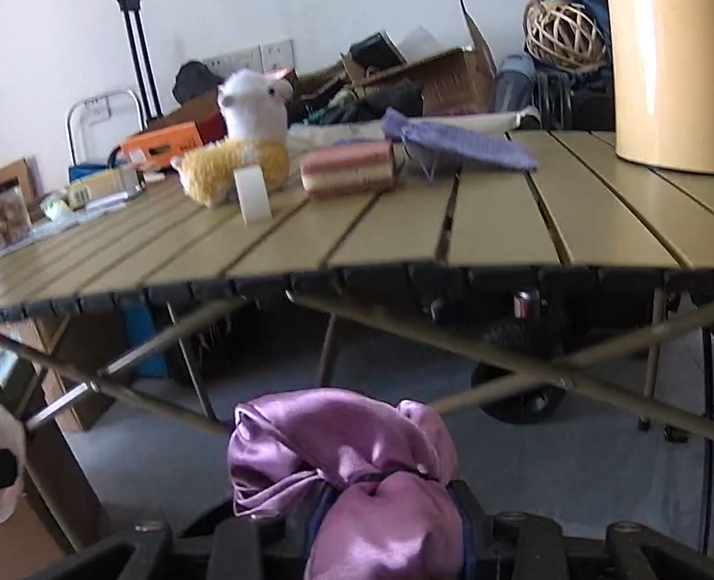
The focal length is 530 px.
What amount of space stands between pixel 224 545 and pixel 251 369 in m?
1.174

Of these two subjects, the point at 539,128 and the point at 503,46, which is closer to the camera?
the point at 539,128

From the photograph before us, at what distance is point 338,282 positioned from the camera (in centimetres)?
25.6

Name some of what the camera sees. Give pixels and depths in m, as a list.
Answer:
- bunched purple satin cloth (359, 494): 0.107 m
- pink-striped sponge (349, 169): 0.410 m

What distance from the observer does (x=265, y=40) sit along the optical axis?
4.176 feet

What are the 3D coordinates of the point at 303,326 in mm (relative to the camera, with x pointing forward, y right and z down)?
(1384, -142, 96)

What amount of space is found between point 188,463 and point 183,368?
278mm

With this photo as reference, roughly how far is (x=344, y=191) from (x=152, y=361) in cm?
96.9

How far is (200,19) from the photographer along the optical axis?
1.275 metres

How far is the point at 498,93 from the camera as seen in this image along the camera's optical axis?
83.2 centimetres

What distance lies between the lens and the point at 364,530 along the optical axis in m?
0.092

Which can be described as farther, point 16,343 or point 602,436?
point 602,436

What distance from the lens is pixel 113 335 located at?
1.170 metres

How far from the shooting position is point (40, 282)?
0.375 m

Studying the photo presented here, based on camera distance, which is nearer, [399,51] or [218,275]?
[218,275]

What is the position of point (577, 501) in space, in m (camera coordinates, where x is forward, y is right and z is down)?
(0.682, 0.326, 0.306)

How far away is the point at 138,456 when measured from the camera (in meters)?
0.960

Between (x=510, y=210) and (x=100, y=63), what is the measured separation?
1514mm
